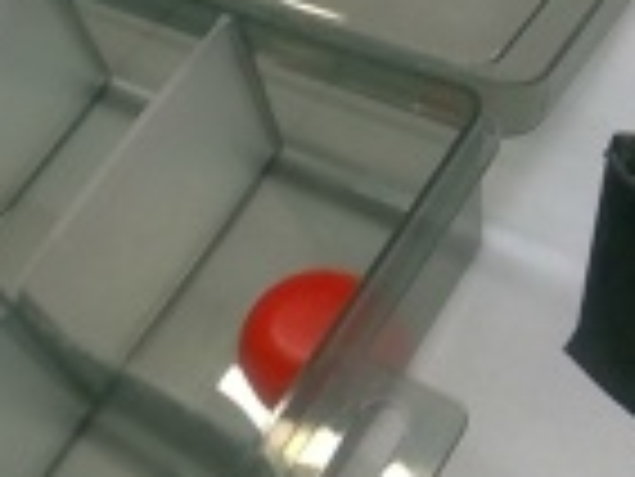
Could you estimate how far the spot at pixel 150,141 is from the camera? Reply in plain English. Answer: Somewhere near 16.7 centimetres.
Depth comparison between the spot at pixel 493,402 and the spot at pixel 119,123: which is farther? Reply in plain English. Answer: I'd go with the spot at pixel 119,123.
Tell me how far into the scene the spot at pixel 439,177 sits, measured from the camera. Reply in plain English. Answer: The spot at pixel 439,177 sits about 14.8 centimetres away.
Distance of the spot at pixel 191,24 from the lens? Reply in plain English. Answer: It's about 18.7 centimetres away.
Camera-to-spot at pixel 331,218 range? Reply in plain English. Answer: Estimated at 19.7 centimetres.
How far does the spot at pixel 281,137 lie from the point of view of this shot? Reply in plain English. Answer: Estimated at 20.6 centimetres.
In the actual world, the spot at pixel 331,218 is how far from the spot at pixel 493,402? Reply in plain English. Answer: Looks like 4.8 centimetres.
